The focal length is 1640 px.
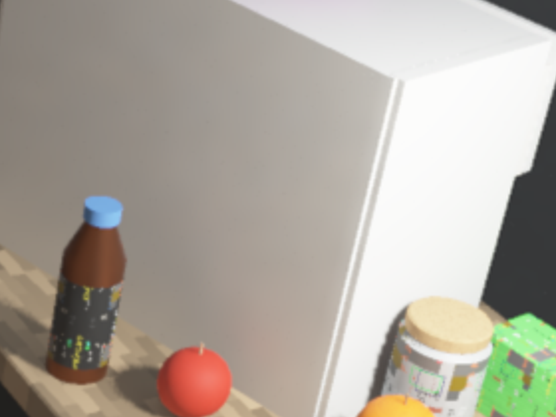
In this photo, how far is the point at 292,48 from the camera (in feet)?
4.338

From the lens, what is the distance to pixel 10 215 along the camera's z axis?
1588 mm

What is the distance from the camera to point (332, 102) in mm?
1309

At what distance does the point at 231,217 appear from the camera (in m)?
1.407

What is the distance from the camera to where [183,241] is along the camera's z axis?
4.757 ft

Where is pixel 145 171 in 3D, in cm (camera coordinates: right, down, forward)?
(-11.4, -3.2, 146.0)

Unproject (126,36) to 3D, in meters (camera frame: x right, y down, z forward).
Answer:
(-0.130, -0.148, 1.437)

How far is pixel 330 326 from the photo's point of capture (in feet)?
4.475

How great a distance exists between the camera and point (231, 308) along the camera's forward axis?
1432 millimetres

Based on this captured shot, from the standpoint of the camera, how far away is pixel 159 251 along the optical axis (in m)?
1.471

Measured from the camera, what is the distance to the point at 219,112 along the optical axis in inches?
54.66
